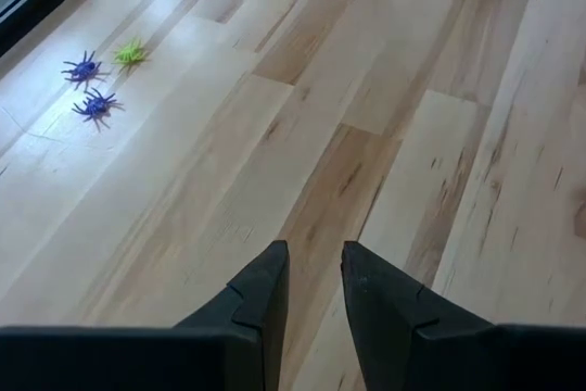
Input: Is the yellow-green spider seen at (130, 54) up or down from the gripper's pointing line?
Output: up
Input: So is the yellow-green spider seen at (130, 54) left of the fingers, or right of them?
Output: left
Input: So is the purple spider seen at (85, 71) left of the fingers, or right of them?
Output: left
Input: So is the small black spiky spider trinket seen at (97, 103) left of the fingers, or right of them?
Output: left
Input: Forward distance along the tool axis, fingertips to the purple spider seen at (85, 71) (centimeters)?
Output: 22.0
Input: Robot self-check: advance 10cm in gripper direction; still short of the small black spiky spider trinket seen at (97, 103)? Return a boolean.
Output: true
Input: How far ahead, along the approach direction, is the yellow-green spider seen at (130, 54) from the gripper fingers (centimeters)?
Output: 22.8
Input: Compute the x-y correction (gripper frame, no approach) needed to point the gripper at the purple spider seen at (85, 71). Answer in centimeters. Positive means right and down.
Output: -18.3, -5.6
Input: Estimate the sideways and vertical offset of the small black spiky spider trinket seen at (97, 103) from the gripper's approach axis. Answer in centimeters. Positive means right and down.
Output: -16.2, -3.1
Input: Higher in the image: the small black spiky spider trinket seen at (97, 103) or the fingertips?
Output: the small black spiky spider trinket seen at (97, 103)
